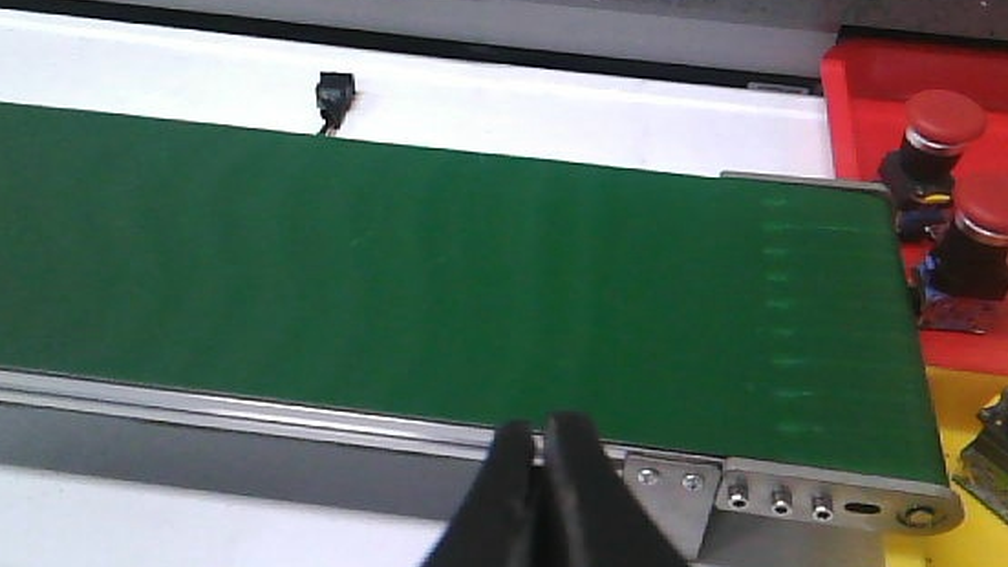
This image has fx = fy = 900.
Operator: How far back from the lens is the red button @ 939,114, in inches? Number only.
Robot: 17.0
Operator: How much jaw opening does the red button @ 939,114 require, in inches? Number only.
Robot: 1.4
